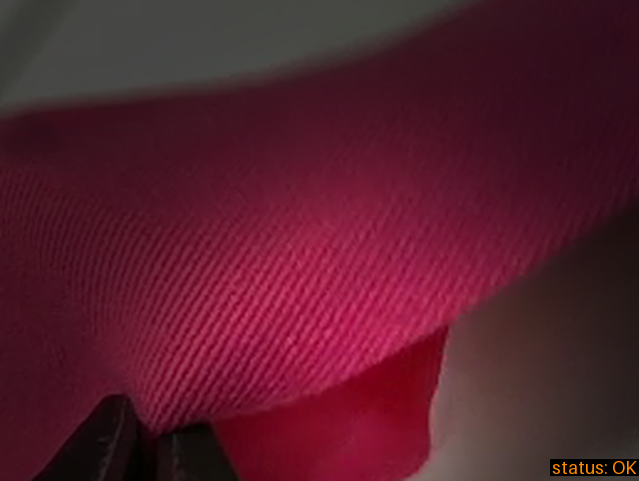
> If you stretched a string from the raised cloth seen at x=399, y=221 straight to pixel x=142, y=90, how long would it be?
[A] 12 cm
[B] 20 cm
B
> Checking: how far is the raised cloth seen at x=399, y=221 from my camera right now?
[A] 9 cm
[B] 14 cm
B
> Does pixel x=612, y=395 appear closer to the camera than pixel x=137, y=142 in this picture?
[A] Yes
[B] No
B
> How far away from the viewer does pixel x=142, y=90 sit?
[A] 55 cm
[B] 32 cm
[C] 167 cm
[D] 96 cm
B
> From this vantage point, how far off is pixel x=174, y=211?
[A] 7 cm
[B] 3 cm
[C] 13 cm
C
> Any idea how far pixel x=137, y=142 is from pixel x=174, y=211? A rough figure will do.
2 cm.
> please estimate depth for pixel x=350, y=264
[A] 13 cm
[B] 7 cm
A
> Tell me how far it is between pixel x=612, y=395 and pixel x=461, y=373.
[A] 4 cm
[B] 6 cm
A
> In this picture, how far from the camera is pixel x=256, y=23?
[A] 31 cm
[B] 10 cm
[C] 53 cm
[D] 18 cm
A
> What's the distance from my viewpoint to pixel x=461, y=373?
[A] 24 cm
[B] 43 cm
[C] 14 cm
A
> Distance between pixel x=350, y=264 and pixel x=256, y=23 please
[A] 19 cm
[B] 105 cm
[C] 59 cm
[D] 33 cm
A
